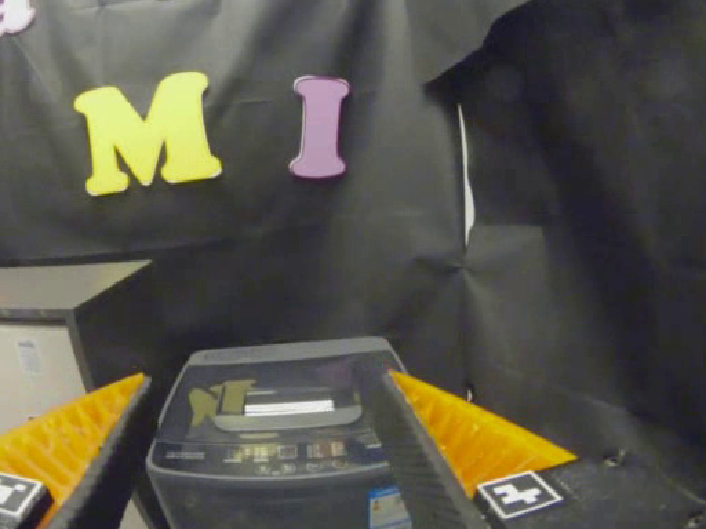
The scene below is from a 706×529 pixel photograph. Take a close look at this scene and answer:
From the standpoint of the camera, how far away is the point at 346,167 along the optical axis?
1.110m

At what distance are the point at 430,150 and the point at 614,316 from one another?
631 mm

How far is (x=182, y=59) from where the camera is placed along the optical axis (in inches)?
37.03

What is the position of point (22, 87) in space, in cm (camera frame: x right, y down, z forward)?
(-88.0, -53.1, 85.7)

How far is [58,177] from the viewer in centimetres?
94.4

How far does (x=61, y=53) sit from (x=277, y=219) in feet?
2.629

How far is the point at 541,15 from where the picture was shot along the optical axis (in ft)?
2.009

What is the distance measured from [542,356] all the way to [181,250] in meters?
0.915

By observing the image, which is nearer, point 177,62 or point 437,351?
point 177,62

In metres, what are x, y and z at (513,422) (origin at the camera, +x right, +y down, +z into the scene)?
(0.391, 0.433, 0.938)

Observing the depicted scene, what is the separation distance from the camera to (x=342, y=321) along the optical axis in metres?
1.211

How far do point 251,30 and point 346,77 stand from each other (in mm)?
283

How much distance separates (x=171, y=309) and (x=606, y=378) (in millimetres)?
1056

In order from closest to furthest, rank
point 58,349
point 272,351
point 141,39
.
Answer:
point 58,349 → point 272,351 → point 141,39

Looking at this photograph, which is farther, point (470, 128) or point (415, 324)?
point (415, 324)

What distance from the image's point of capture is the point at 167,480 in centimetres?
47.7

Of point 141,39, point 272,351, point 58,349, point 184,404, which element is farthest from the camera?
point 141,39

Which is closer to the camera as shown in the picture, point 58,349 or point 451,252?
point 58,349

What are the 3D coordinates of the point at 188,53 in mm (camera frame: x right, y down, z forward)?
(-401, -608, 940)

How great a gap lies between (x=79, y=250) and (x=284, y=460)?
88.3cm

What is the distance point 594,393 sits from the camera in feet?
2.500

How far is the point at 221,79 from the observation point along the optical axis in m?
0.965

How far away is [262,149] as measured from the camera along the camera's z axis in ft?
3.412
